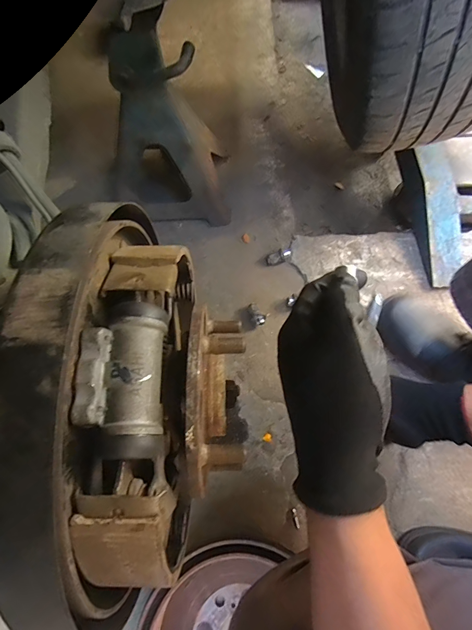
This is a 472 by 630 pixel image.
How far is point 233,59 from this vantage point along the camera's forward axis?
994mm

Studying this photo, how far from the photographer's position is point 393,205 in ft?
2.78

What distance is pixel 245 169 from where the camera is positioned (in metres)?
0.82

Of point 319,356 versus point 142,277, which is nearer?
point 142,277

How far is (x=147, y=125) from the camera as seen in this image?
60.3 centimetres

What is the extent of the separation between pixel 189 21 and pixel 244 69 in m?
0.26

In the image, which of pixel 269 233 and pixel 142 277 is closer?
pixel 142 277

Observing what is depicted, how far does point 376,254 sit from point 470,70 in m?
0.36

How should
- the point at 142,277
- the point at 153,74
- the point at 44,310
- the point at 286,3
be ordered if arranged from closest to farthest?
1. the point at 44,310
2. the point at 142,277
3. the point at 153,74
4. the point at 286,3

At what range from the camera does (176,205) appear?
73.1cm

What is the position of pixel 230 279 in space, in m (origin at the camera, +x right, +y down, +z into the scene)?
(-0.011, -0.071, 0.696)

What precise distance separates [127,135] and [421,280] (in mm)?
622

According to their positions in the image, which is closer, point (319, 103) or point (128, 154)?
point (128, 154)

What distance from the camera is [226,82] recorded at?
3.106ft

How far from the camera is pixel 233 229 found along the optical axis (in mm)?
747

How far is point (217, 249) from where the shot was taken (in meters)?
0.72

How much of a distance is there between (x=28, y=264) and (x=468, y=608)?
0.38m

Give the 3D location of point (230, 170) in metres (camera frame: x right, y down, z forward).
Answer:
(-0.013, -0.338, 0.810)

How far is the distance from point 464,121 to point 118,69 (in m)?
0.51

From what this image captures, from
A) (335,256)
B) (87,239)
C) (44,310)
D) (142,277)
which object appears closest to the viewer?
(44,310)

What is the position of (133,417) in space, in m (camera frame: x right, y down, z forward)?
(-0.047, 0.047, 0.159)

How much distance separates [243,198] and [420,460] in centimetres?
61.2

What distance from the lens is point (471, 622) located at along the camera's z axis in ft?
0.84
